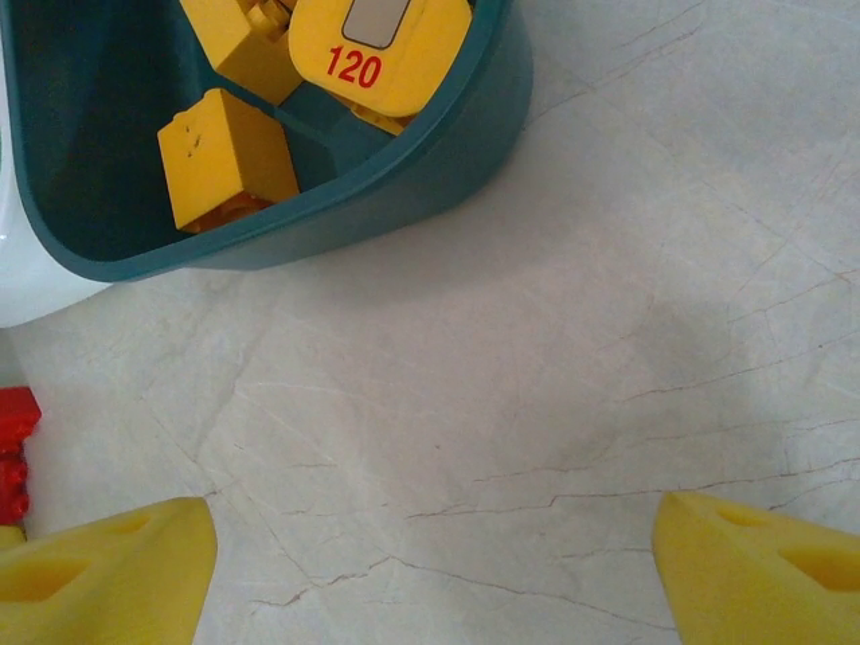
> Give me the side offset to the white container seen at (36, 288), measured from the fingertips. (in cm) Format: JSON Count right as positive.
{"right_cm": -15.4}
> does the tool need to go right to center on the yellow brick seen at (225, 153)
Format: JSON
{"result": false}
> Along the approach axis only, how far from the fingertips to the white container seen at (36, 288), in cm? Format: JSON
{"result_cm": 12.2}
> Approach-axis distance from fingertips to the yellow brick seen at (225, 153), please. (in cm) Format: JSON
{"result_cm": 11.0}
